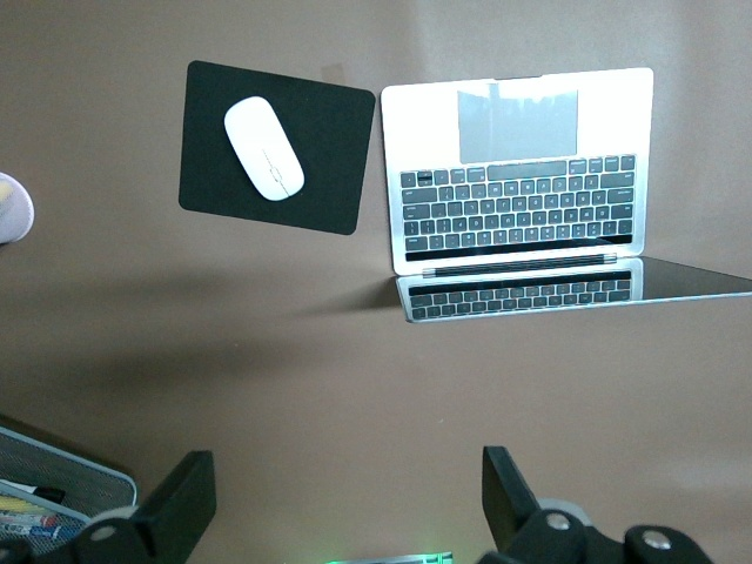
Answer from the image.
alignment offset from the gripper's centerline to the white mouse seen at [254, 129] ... 12 centimeters left and 20 centimeters up
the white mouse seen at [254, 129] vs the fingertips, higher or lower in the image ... higher
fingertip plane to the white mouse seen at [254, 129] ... 34 centimeters
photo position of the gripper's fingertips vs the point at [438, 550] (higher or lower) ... higher
